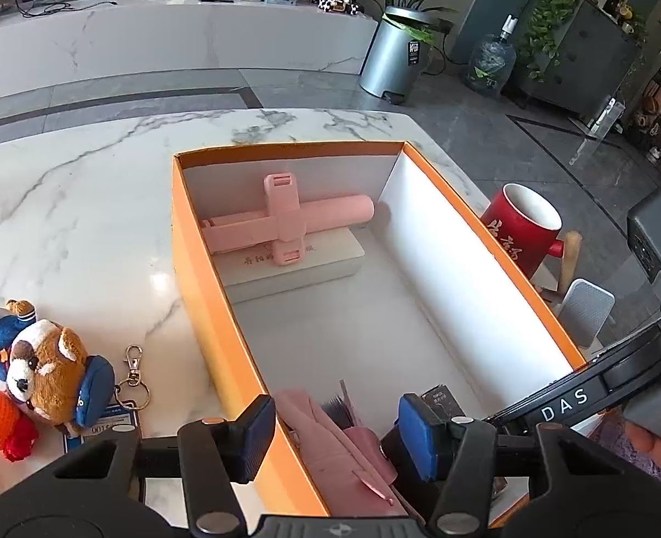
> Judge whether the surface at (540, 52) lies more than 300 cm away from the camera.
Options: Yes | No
No
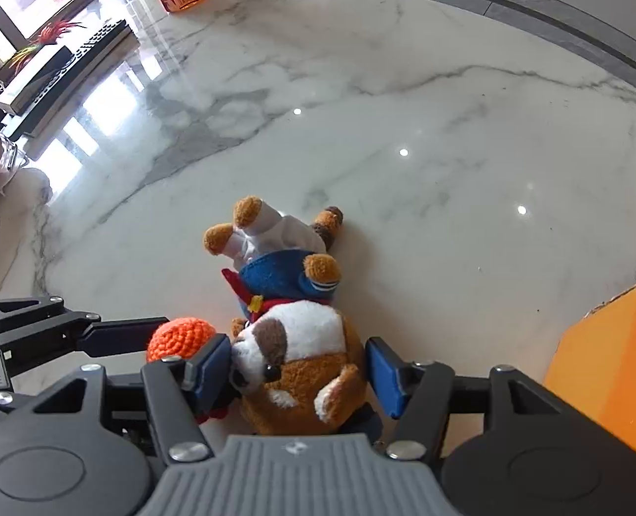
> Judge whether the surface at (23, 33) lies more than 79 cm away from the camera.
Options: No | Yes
Yes
